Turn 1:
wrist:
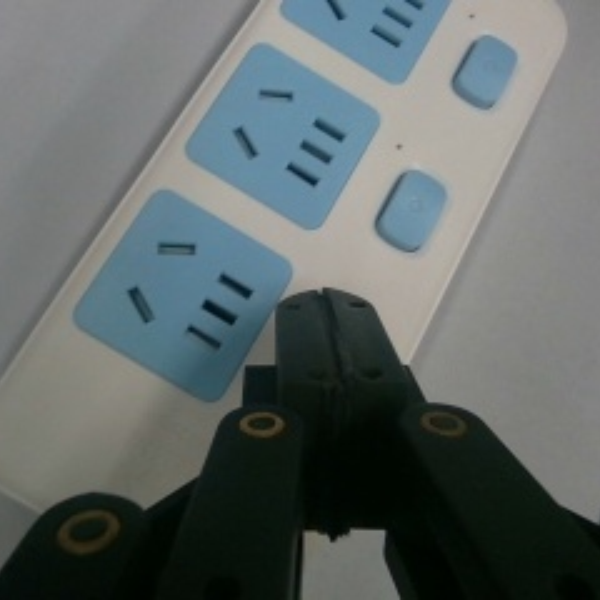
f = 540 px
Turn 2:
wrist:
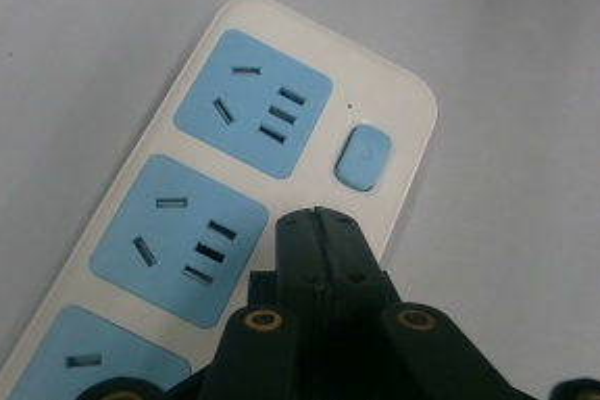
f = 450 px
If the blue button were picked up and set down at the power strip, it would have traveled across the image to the left.
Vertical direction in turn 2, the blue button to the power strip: down.
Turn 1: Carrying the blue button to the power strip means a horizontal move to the left in the frame.
